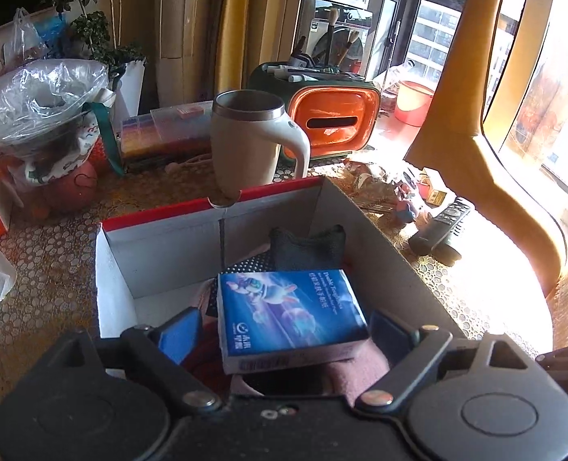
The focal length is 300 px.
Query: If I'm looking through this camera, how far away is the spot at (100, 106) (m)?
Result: About 0.278 m.
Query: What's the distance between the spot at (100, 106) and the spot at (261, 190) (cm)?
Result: About 22.2 cm.
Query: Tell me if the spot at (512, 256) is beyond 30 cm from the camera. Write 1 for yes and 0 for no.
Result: 1
